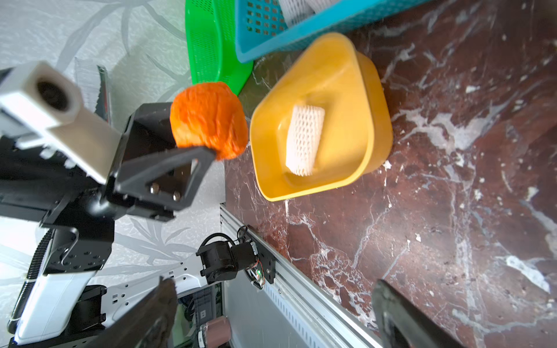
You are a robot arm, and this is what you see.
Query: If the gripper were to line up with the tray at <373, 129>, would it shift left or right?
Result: right
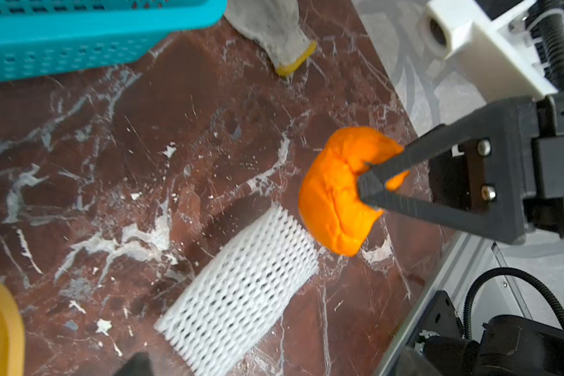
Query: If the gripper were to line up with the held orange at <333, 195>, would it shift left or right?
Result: right
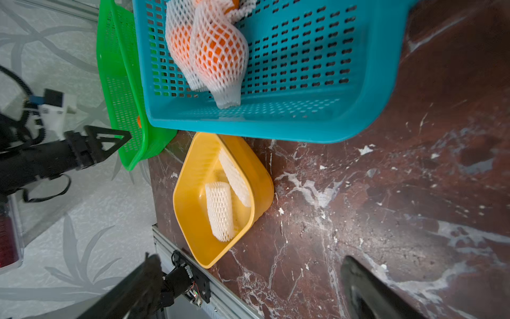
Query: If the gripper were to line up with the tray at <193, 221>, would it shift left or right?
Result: left
